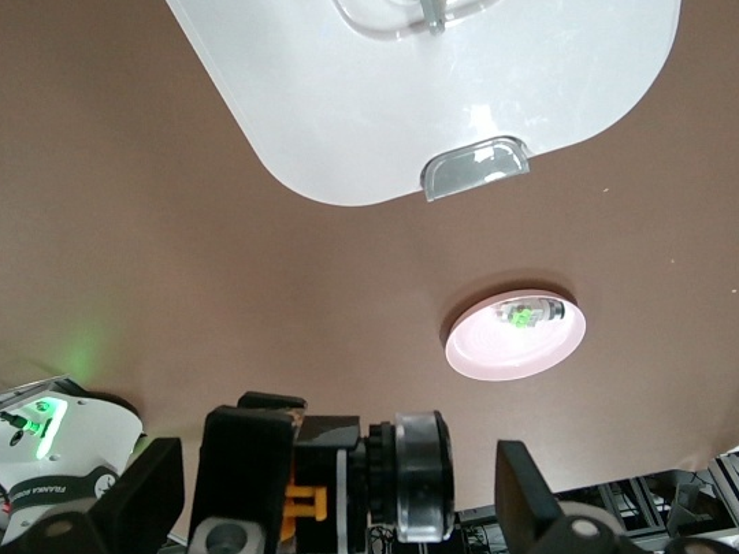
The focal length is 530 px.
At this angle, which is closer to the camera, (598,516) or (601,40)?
(598,516)

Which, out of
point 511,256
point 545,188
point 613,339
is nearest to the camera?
point 545,188

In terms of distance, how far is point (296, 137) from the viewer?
0.966 ft

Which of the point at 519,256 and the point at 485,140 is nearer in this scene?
the point at 485,140

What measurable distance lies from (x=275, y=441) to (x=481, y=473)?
3.279ft

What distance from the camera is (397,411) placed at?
33.16 inches

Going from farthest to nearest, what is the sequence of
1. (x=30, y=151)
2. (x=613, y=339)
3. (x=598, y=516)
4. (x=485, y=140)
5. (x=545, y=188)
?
(x=613, y=339) → (x=545, y=188) → (x=30, y=151) → (x=485, y=140) → (x=598, y=516)

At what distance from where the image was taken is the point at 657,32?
26.4 centimetres

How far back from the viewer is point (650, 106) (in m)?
0.474

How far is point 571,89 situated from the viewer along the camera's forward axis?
28.5 centimetres

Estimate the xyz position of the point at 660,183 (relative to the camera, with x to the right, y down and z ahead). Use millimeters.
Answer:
(301, -96, 542)

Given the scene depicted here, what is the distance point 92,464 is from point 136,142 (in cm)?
47.7

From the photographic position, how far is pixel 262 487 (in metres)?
0.147

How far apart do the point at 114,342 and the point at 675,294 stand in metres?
0.715

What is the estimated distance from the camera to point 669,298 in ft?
2.252

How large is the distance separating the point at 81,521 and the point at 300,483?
0.198 ft

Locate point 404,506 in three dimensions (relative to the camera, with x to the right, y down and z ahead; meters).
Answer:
(0.010, 0.066, 0.153)

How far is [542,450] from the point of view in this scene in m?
1.002

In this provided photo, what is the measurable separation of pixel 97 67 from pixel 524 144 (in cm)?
33.0

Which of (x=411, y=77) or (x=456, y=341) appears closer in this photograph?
(x=411, y=77)

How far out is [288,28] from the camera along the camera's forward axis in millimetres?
251

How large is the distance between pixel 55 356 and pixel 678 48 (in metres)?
0.755

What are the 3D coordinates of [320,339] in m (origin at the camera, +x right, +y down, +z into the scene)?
(-0.063, 0.081, 0.689)
